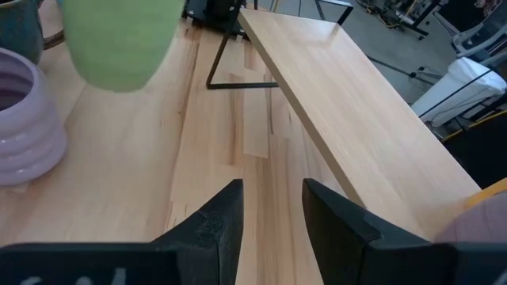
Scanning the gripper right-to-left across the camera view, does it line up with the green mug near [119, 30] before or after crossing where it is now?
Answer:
after
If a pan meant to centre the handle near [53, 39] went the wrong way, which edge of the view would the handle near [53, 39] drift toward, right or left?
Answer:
left
